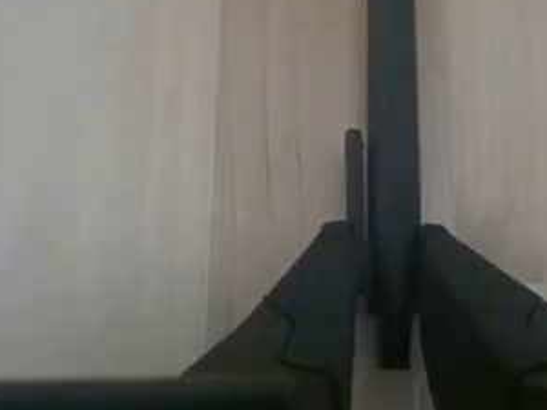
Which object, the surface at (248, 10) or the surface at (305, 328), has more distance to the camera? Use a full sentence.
Comparing the surface at (305, 328) and the surface at (248, 10), the more distant object is the surface at (248, 10).
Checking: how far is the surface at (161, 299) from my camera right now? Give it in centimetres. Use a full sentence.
From the lens, the surface at (161, 299) is about 9.6 cm away.
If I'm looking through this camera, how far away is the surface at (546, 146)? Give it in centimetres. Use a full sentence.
The surface at (546, 146) lies at roughly 10.0 cm from the camera.
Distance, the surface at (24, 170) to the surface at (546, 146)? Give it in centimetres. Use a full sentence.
The estimated distance from the surface at (546, 146) to the surface at (24, 170) is 9.1 cm.
